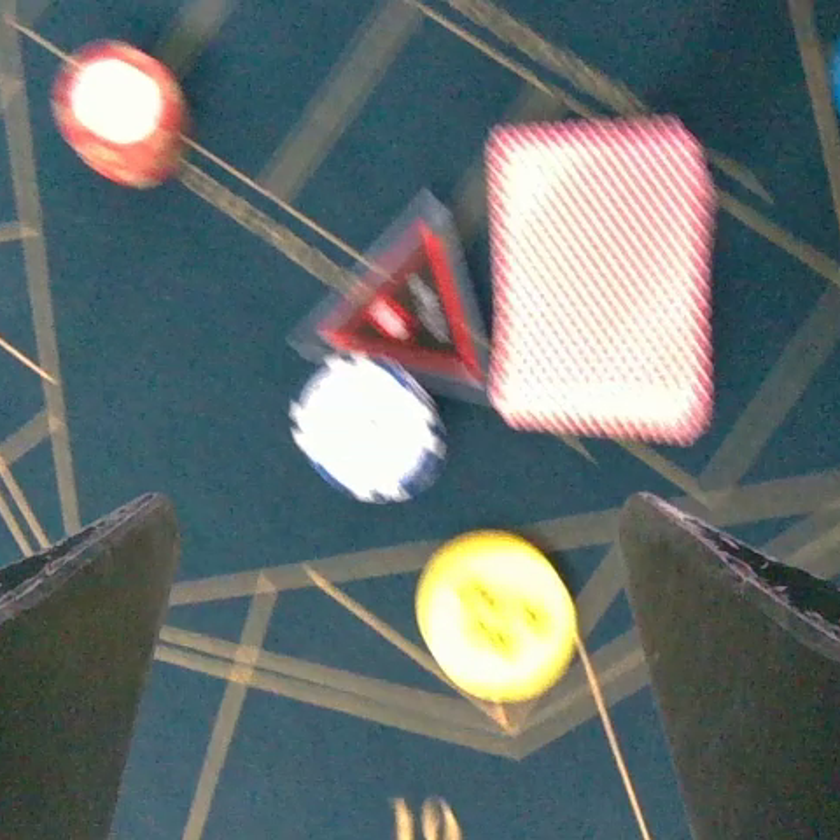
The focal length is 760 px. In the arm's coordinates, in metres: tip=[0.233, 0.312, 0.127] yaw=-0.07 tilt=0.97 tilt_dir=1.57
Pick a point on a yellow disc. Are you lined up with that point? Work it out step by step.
Yellow disc: pixel (496, 608)
Where the gripper would land if it went straight down: (433, 500)
Offset right in the picture: about 0.021 m
Offset up in the picture: about -0.037 m
Picture right, in the arm's axes = (cos(yaw), sin(yaw)) = (cos(-0.07), sin(-0.07)) = (0.998, -0.070)
Picture up, in the arm's axes = (-sin(yaw), cos(yaw)) = (0.070, 0.998)
Move = offset right * picture right + offset up * picture up = 0.021 * (0.998, -0.070) + (-0.037) * (0.070, 0.998) = (0.018, -0.038) m
Goal = tip + move = (0.233, 0.312) + (0.018, -0.038) = (0.251, 0.274) m
Distance to move = sqrt(0.018^2 + (-0.038)^2) = 0.042 m
Lined up (within 0.02 m)? 0.042 >= 0.02, so no
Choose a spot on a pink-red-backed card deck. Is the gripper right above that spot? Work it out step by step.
Pink-red-backed card deck: pixel (599, 182)
Where the gripper would land if it went straight down: (433, 500)
Offset right in the picture: about 0.058 m
Offset up in the picture: about 0.103 m
Picture right, in the arm's axes = (cos(yaw), sin(yaw)) = (cos(-0.07), sin(-0.07)) = (0.998, -0.070)
Picture up, in the arm's axes = (-sin(yaw), cos(yaw)) = (0.070, 0.998)
Move = offset right * picture right + offset up * picture up = 0.058 * (0.998, -0.070) + 0.103 * (0.070, 0.998) = (0.065, 0.099) m
Goal = tip + move = (0.233, 0.312) + (0.065, 0.099) = (0.298, 0.411) m
Distance to move = sqrt(0.065^2 + 0.099^2) = 0.118 m
Lined up (within 0.02 m)? 0.118 >= 0.02, so no
